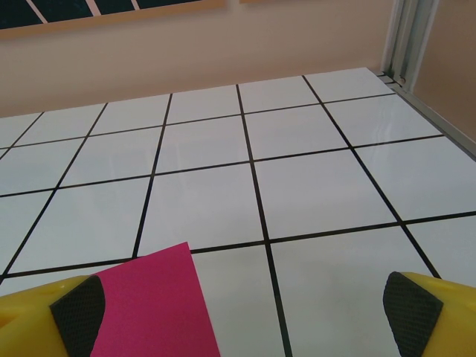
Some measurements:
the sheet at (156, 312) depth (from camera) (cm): 19
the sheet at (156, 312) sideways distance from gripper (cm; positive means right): -5
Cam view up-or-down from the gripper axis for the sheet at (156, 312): down
